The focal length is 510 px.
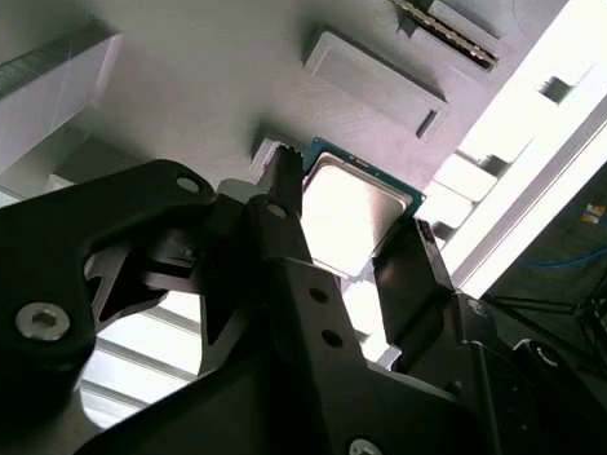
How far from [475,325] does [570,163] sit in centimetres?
15.2

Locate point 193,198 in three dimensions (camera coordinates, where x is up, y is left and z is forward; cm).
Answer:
(0.6, 2.3, 10.5)

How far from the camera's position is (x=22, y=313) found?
65 millimetres

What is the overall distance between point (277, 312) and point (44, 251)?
0.036 metres

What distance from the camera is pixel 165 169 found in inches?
4.33

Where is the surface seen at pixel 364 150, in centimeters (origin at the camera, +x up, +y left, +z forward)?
(3.3, -2.7, 22.2)

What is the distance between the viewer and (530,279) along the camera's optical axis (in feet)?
4.234

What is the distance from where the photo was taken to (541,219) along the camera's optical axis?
244 millimetres

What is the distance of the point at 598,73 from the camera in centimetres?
20.9

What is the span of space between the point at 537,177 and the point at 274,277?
0.611 feet

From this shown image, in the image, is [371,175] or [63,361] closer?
[63,361]

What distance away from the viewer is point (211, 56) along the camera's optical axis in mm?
204

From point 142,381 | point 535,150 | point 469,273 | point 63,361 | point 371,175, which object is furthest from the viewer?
point 142,381

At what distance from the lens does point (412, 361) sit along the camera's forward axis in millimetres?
121

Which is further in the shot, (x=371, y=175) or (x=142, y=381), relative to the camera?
(x=142, y=381)

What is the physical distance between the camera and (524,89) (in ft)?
0.699

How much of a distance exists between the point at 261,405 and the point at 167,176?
56mm

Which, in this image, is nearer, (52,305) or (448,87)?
(52,305)

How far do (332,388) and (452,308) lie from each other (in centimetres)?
5.8

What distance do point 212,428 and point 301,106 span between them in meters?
0.167

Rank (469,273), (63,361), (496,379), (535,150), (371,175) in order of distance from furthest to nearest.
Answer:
(469,273), (535,150), (371,175), (496,379), (63,361)

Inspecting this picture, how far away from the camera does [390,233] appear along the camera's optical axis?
6.09 inches

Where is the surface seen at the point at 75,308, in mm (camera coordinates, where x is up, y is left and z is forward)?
(-11, 31, 69)
